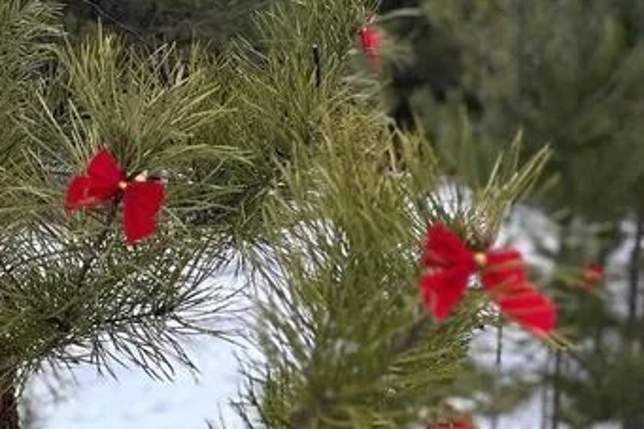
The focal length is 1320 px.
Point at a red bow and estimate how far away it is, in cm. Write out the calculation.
Position in the image: (493, 280)
Opposite edges: (423, 256), (554, 314)
Apparent span = sqrt((554 - 423)^2 + (314 - 256)^2) = 143 px
Actual span: about 9.0 cm
Distance from the camera = focal length * actual span / apparent span = 1320 * 9.0 / 143 = 83.1 cm
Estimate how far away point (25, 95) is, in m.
1.174
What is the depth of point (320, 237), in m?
0.915
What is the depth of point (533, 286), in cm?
83.7
